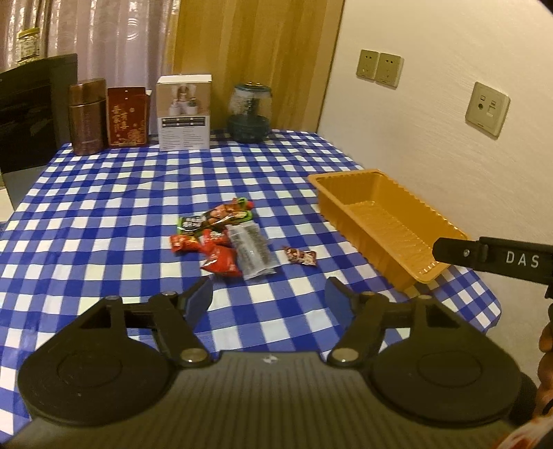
Is it point (367, 166) or point (463, 276) that's closer to the camera?
[A] point (463, 276)
[B] point (367, 166)
[A]
is point (400, 241) closer than 30 cm to the camera
[A] No
[B] Yes
[A]
Which has the lower depth value, point (191, 105) or point (343, 39)?
[A] point (343, 39)
[B] point (191, 105)
[B]
Which would the camera see as farther away: point (74, 78) or point (467, 219)?
[A] point (467, 219)
[B] point (74, 78)
[B]
